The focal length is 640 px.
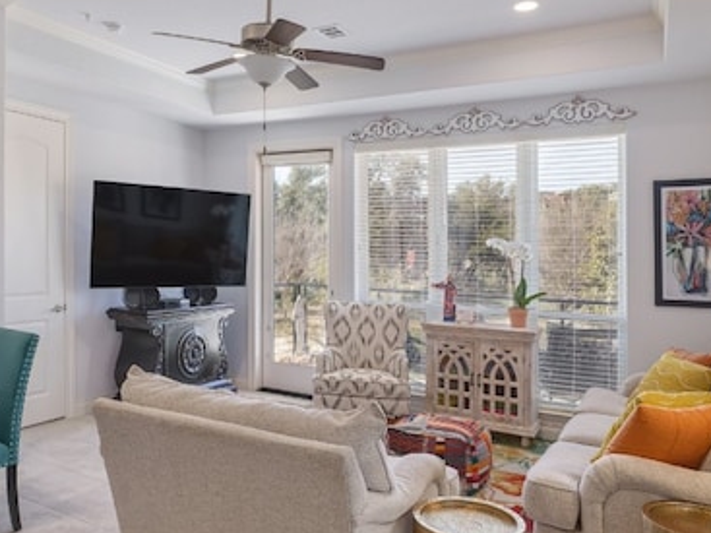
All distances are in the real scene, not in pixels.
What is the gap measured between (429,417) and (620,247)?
6.84 feet

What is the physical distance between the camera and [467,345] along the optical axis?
506 centimetres

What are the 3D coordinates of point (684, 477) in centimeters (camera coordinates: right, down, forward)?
(119, 77, 253)

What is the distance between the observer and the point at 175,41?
4.61 metres

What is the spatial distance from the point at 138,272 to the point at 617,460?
374cm

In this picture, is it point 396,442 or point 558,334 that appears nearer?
point 396,442

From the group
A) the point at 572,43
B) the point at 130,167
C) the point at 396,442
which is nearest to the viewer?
the point at 396,442

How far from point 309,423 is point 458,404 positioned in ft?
10.5

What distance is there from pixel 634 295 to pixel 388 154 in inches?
88.7

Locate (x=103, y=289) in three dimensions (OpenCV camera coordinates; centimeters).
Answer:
(-213, 20, 519)

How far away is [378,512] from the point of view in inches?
83.4

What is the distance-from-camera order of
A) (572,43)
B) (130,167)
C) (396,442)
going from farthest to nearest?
(130,167)
(572,43)
(396,442)

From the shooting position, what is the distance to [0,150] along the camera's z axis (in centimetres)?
359

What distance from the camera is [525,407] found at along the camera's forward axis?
484cm

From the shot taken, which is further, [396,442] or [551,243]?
[551,243]

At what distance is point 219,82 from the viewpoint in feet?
18.9

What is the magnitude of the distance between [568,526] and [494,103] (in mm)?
3571

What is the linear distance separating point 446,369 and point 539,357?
734mm

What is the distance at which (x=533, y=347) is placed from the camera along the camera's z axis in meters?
4.87

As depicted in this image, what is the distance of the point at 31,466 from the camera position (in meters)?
3.92

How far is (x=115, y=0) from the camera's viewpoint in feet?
12.5

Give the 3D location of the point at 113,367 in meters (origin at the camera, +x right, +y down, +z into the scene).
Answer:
(-2.11, 0.88, 5.35)

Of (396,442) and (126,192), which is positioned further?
(126,192)
